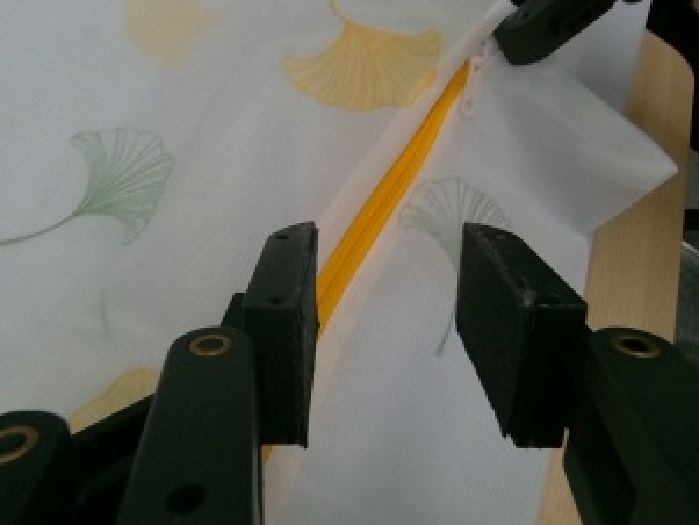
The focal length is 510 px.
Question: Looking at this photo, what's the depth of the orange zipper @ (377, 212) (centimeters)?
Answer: 18.7 centimeters

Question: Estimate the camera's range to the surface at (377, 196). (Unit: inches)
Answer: 7.4 inches

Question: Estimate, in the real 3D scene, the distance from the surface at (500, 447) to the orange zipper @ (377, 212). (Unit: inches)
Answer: 3.6 inches

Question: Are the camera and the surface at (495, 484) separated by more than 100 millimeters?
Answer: yes

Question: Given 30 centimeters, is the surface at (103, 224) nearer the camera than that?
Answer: yes

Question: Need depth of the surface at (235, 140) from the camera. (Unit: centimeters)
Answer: 18.1 centimeters

